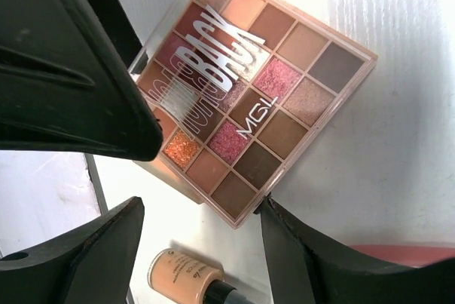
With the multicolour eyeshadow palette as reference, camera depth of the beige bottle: farther.
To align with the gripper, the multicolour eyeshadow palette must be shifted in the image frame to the left.
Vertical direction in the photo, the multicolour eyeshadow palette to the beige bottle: down.
